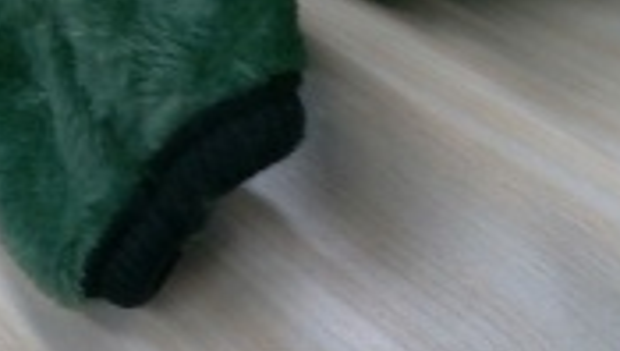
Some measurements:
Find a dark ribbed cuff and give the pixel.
<193, 196>
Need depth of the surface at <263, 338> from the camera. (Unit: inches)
About 4.9 inches
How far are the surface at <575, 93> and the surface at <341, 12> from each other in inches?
About 1.9 inches
